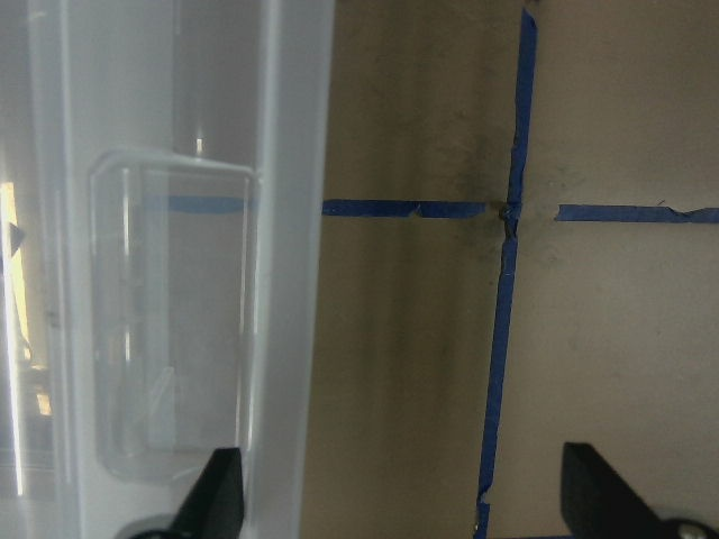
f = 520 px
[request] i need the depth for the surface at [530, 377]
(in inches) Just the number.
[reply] 13.6
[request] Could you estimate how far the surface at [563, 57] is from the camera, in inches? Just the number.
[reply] 11.9
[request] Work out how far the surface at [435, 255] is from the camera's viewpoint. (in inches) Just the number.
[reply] 12.7
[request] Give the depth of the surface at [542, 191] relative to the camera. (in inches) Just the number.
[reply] 12.6
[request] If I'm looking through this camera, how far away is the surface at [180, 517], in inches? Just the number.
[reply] 4.4
